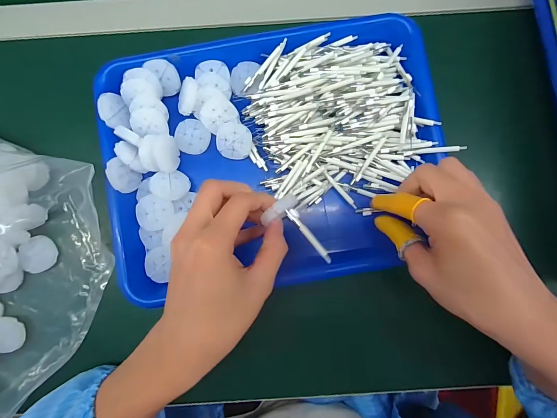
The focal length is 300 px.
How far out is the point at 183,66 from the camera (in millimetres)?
298

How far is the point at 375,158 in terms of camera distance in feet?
0.977

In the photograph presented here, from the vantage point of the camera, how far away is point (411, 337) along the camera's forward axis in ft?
1.466

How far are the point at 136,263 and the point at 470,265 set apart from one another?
283mm

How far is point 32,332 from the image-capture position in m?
0.312

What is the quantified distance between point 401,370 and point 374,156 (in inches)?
13.34

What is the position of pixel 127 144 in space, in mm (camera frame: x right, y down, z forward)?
(-146, -63, 290)

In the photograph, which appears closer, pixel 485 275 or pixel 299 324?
pixel 485 275

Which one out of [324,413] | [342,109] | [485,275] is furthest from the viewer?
[324,413]

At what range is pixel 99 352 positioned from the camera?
301 mm

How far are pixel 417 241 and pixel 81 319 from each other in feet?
1.096

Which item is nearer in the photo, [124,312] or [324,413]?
[124,312]

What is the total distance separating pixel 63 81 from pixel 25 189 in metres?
0.299

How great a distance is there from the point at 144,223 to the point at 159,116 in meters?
0.106

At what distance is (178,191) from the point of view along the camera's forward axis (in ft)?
0.966

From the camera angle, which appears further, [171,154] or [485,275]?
[171,154]

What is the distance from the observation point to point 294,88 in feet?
0.951

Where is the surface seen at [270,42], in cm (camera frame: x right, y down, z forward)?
(-0.8, -16.8, 30.2)

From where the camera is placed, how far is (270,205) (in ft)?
0.813

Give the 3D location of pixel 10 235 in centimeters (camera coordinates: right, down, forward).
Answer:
(-26.3, 2.6, 29.4)

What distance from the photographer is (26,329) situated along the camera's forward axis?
1.012ft

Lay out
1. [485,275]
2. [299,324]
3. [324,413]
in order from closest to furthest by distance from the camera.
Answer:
[485,275] < [324,413] < [299,324]

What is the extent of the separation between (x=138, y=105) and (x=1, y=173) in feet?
0.485
